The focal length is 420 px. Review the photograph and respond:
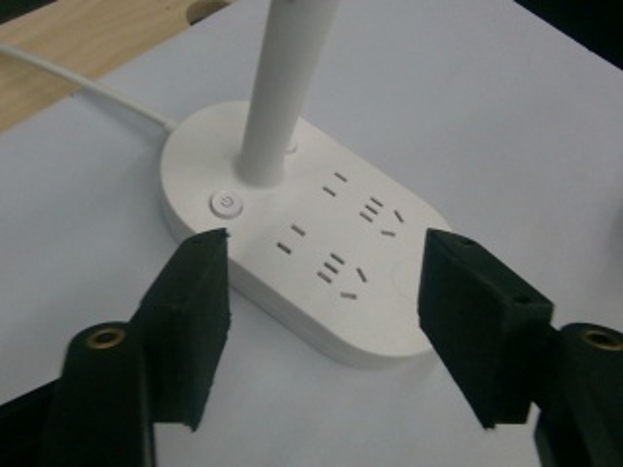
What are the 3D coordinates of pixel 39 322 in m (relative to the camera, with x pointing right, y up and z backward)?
(-0.127, -0.041, -0.190)

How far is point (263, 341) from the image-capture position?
0.704 feet

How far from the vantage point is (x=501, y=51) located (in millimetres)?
395

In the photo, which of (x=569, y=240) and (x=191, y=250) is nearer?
(x=191, y=250)

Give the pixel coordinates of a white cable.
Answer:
[26,59]

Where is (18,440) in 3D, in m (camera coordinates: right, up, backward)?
(-0.043, -0.030, -0.059)

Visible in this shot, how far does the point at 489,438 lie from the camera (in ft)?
0.736

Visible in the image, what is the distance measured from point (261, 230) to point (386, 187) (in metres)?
0.079

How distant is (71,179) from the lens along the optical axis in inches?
8.86

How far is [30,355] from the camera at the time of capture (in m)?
0.182

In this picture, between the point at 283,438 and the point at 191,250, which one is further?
the point at 283,438

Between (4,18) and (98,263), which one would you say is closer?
(98,263)

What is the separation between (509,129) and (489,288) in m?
0.312

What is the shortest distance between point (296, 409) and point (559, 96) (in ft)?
1.168

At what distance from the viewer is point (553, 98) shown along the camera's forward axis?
381mm

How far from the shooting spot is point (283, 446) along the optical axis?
0.640 feet

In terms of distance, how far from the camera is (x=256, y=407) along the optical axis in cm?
20.0

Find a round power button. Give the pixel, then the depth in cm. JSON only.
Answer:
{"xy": [226, 205], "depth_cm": 20.7}

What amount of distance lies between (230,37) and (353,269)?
207 mm
